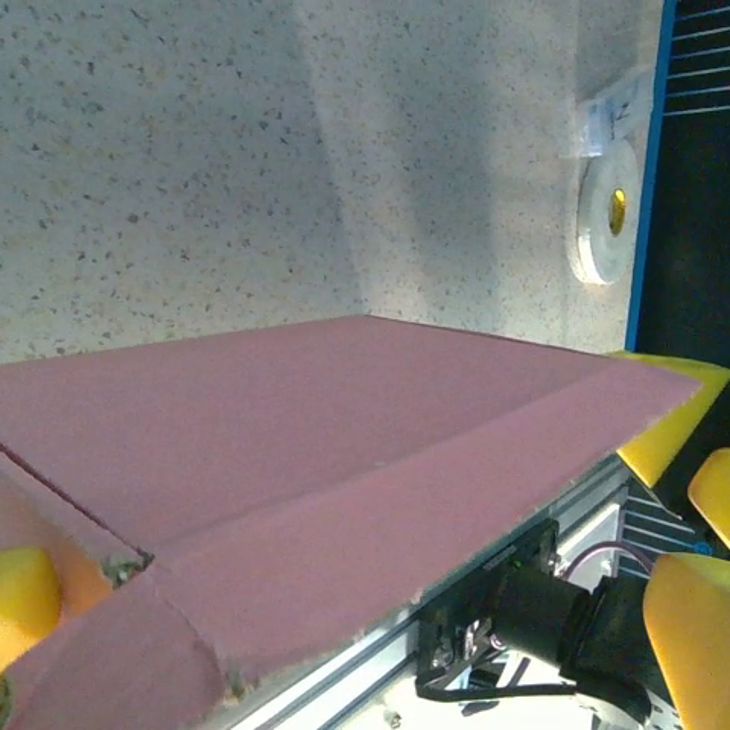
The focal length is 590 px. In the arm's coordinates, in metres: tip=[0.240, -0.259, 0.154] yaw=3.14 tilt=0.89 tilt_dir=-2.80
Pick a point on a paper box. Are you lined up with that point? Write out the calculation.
Paper box: at (282, 479)
Where the gripper would land if it went straight down: (348, 581)
Offset right in the picture ≈ 0.005 m, after correcting for the viewing angle (in raw pixels, the point is left of the landing spot)
Offset up in the picture ≈ 0.009 m
Picture right, in the arm's axes = (cos(yaw), sin(yaw)) = (cos(3.14), sin(3.14)) = (-1.000, 0.002)
Picture up, in the arm's axes = (-sin(yaw), cos(yaw)) = (-0.002, -1.000)
Move = offset right * picture right + offset up * picture up = 0.005 * (-1.000, 0.002) + 0.009 * (-0.002, -1.000) = (-0.005, -0.009) m
Goal = tip + move = (0.240, -0.259) + (-0.005, -0.009) = (0.235, -0.268) m
Distance to move = sqrt((-0.005)^2 + (-0.009)^2) = 0.010 m
Lined up (within 0.02 m)? 0.010 < 0.02, so yes
